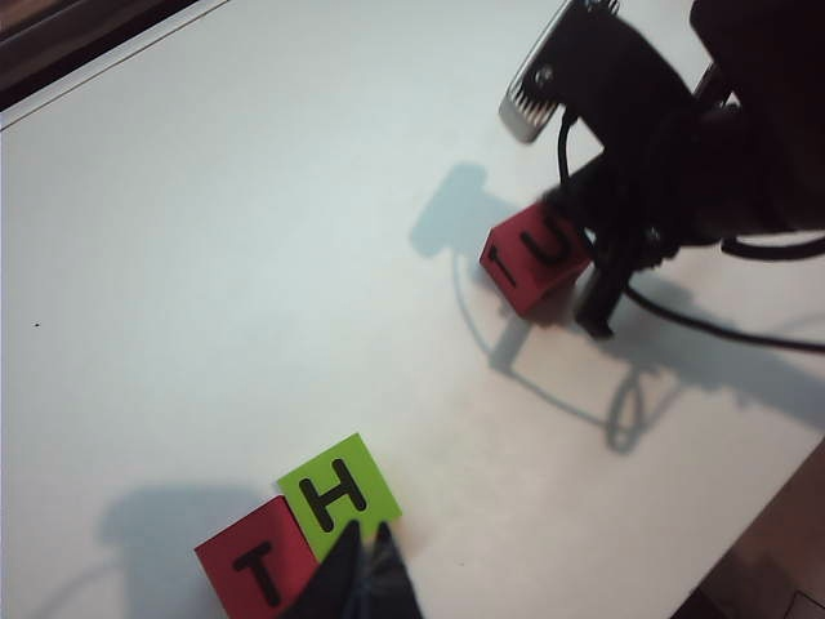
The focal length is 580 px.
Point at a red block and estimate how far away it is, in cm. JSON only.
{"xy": [259, 561], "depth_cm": 30.7}
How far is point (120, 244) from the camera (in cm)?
41.4
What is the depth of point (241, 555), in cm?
30.7
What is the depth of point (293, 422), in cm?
38.0
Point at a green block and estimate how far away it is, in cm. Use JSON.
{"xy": [339, 486], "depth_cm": 32.1}
